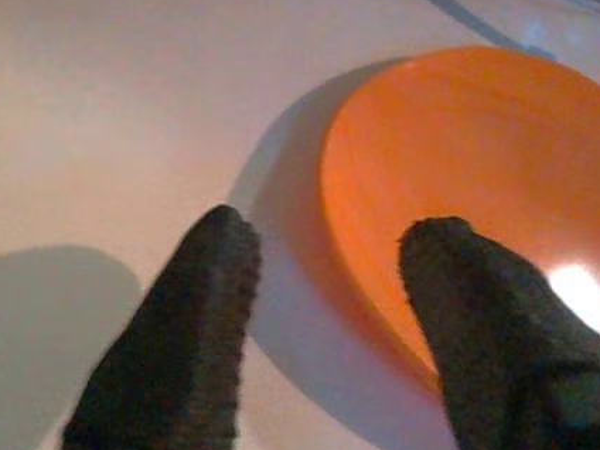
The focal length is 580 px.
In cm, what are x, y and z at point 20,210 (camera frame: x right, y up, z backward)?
(-7.6, 0.4, -15.3)

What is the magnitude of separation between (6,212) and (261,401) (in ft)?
0.274

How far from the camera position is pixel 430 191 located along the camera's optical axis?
212mm

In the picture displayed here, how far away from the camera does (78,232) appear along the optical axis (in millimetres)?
153

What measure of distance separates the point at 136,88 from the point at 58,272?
81 millimetres

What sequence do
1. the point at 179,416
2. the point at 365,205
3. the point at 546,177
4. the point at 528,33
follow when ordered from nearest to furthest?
the point at 179,416, the point at 365,205, the point at 546,177, the point at 528,33

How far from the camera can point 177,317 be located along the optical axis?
0.232ft

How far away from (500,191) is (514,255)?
152 mm

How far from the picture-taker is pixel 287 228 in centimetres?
17.5

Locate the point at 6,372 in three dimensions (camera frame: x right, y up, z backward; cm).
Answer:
(-6.5, -3.3, -12.6)

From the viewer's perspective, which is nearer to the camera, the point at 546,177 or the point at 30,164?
the point at 30,164

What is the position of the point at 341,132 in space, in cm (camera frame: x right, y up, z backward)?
(1.5, 3.3, -20.1)

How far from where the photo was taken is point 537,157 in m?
0.243

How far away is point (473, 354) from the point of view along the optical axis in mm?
76

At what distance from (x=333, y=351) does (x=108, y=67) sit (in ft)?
0.424

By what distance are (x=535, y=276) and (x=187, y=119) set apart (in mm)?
144

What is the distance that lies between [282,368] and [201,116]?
0.096m

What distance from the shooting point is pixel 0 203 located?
0.501ft

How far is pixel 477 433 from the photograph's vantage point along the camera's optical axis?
7.4 cm

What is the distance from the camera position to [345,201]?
0.185 m

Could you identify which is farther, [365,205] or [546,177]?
[546,177]

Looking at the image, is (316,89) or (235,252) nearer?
(235,252)

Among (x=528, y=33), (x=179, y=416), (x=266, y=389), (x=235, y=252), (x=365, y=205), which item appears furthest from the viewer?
(x=528, y=33)
